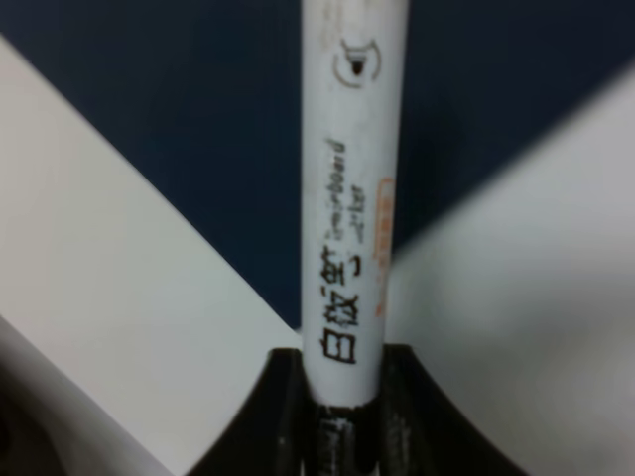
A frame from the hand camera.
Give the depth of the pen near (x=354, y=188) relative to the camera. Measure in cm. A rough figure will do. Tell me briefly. Somewhere near 9 cm.
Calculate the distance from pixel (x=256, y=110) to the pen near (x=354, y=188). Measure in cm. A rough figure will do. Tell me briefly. ~11 cm
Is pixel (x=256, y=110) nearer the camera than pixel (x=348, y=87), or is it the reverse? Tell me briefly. Pixel (x=348, y=87) is the nearer one.
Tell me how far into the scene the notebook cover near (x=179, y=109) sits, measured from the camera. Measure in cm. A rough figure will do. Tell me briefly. Roughly 19 cm.
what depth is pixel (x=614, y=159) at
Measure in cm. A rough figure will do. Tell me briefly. Pixel (x=614, y=159) sits about 20 cm away.
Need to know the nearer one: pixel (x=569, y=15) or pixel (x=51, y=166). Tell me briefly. Should be pixel (x=569, y=15).
